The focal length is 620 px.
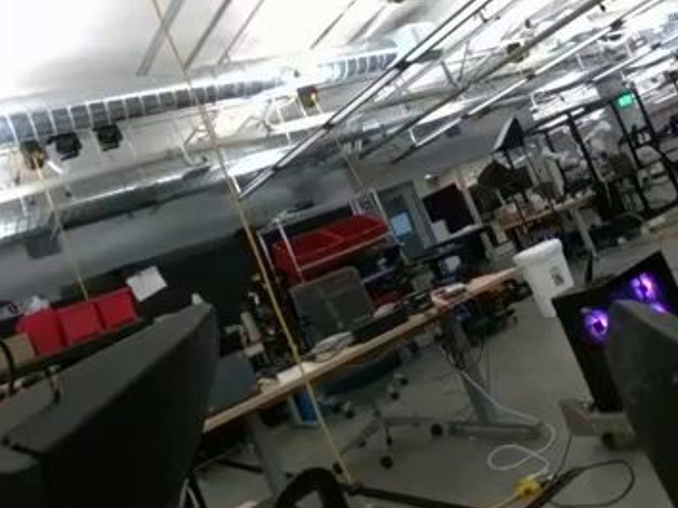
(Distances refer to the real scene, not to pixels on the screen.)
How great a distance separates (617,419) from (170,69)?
3.40 meters

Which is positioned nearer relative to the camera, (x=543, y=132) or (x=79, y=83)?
(x=79, y=83)

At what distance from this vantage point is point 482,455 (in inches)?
112.88

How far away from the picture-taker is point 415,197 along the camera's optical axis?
4.87 metres

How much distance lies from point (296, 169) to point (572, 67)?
2.34m

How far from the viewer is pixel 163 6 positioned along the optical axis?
3.40 metres

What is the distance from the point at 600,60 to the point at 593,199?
1.11 metres

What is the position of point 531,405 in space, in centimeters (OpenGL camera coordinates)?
(96.0, -75.2, -310.6)

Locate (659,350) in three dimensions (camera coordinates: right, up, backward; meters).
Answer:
(0.047, -0.014, -0.090)

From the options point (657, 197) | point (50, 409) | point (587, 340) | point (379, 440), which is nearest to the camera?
point (50, 409)

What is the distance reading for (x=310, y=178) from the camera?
505.4 centimetres

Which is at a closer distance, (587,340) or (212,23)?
(587,340)

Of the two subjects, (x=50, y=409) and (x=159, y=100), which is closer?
(x=50, y=409)

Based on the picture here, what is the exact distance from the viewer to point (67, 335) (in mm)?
2407

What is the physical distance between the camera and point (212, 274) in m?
4.79

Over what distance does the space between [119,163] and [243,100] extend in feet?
3.47

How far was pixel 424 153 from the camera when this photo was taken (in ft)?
16.52

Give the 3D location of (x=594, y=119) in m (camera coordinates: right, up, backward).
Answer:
(2.005, 1.057, -4.766)

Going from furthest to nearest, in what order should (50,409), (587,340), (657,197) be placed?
(657,197) > (587,340) > (50,409)

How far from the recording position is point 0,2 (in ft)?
9.42

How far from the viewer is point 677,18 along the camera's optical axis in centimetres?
461.0

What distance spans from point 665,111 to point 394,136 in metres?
2.09

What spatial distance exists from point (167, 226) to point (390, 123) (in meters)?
1.97
